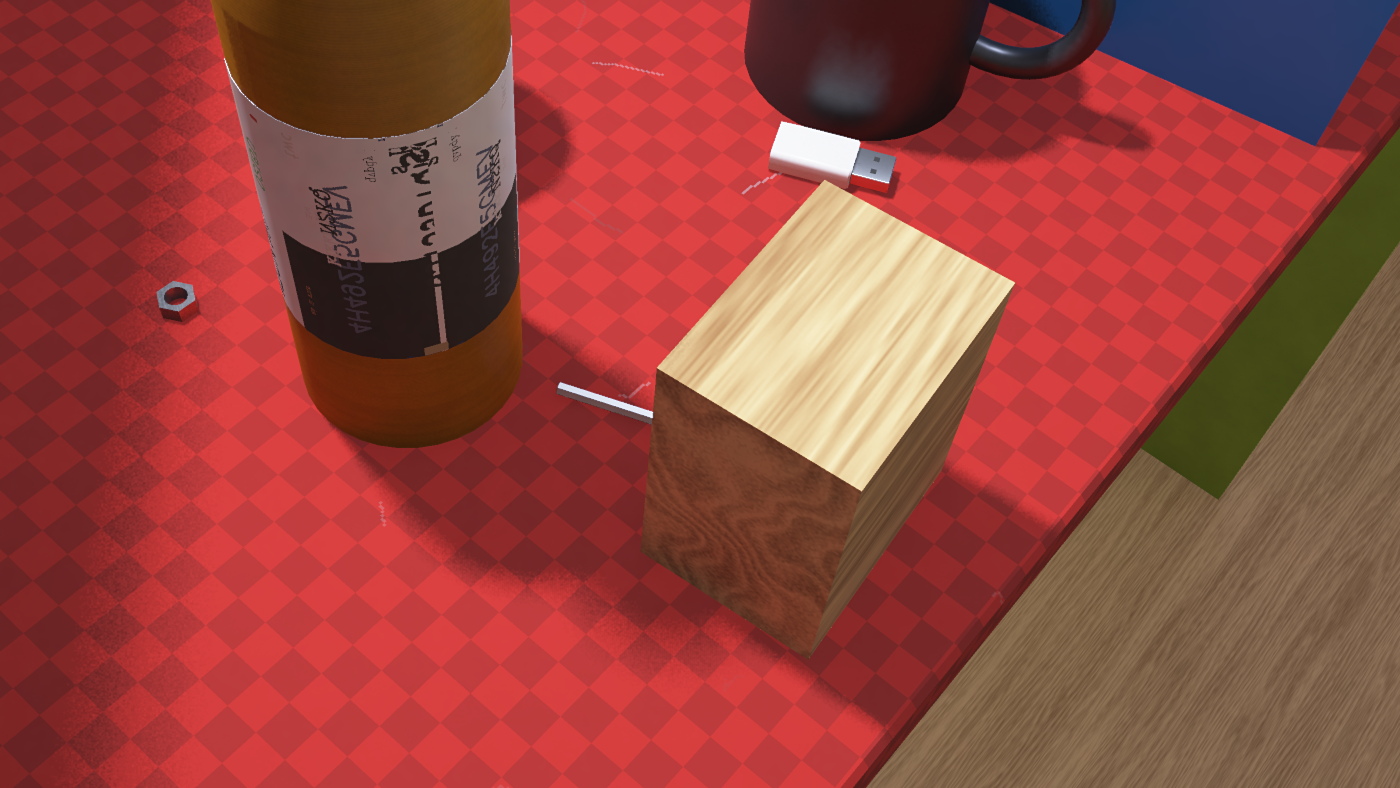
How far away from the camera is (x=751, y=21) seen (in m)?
0.473

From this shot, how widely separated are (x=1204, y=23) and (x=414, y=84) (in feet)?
0.954

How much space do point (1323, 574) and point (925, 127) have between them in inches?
46.29

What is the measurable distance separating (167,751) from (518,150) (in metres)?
0.206

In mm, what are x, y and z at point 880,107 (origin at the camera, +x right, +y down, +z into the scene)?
(56, -89, 460)

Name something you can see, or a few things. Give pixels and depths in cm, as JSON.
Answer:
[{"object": "plug", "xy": [829, 159], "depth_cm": 45.5}, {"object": "block", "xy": [813, 412], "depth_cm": 31.2}]

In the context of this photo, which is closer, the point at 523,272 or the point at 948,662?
the point at 948,662

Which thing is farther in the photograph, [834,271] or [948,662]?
[948,662]

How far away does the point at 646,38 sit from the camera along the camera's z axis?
492 mm

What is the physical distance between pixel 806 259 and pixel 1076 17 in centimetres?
21.6

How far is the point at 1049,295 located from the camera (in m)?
0.441

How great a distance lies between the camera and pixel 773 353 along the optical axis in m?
0.320

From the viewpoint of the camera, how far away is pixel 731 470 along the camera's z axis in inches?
12.87

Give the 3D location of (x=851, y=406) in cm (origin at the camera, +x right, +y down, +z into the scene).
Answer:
(3.2, 0.3, 31.4)

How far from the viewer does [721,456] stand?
32.5 centimetres

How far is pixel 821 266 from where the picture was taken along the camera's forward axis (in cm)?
33.6

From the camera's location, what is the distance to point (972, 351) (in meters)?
0.335

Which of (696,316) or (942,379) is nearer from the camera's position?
(942,379)
